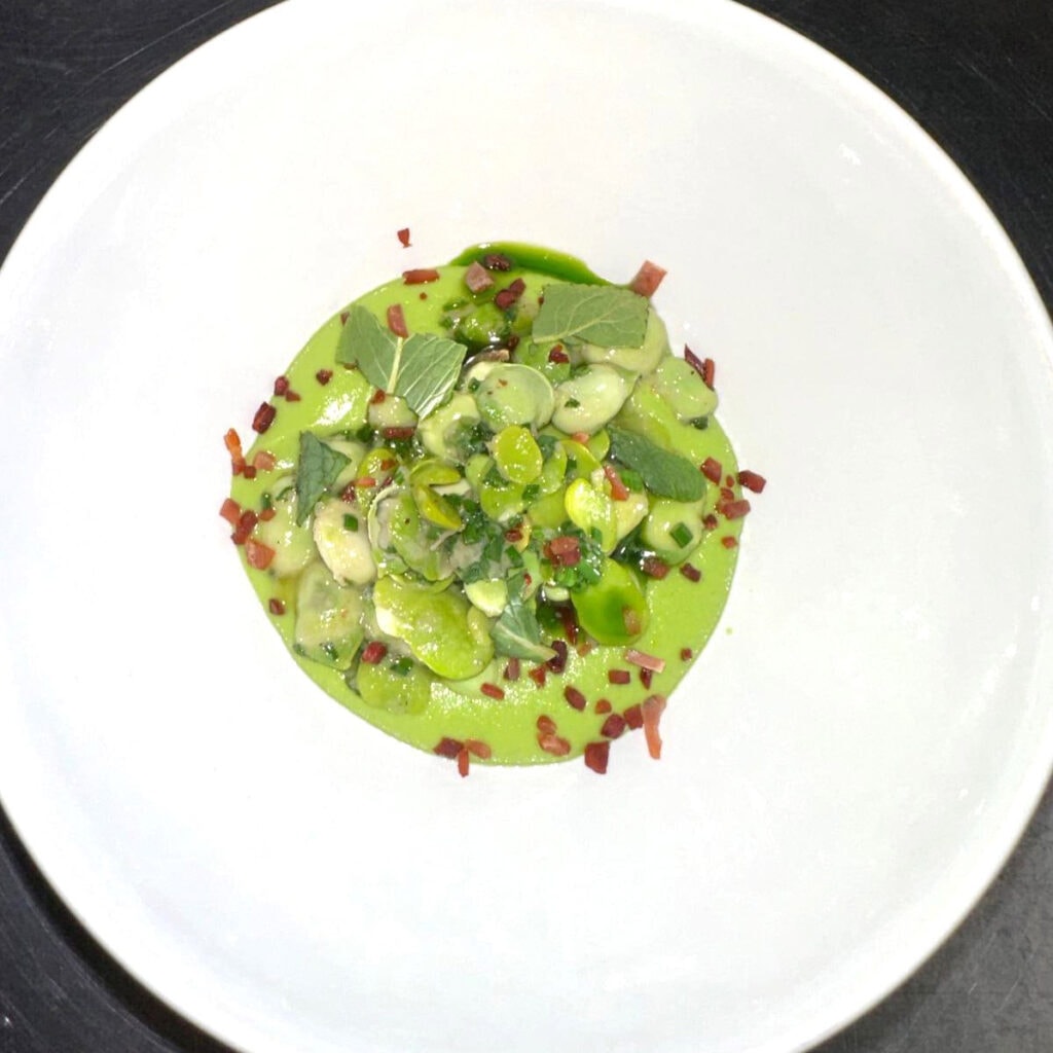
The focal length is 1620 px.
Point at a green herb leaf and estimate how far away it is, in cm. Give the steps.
Location: (401, 360)
Endpoints: (341, 332), (452, 386)
Span in pixels = sqrt((452 - 341)**2 + (386 - 332)**2) = 123 px
Real span ~ 2.4 cm
Depth = focal length * real span / span in pixels = 1620 * 2.4 / 123 = 31.6 cm
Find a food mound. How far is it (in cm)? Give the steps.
Location: (495, 510)
Endpoints: (432, 269), (558, 758)
Span in pixels = sqrt((558 - 432)**2 + (758 - 269)**2) = 505 px
Real span ~ 9.8 cm
Depth = focal length * real span / span in pixels = 1620 * 9.8 / 505 = 31.4 cm
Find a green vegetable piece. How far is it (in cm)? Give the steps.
Location: (435, 626)
Endpoints: (374, 586), (488, 661)
Span in pixels = sqrt((488 - 374)**2 + (661 - 586)**2) = 136 px
Real span ~ 2.6 cm
Depth = focal length * real span / span in pixels = 1620 * 2.6 / 136 = 31.0 cm
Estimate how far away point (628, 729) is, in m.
0.311
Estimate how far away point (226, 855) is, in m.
0.283
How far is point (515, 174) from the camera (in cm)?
31.0
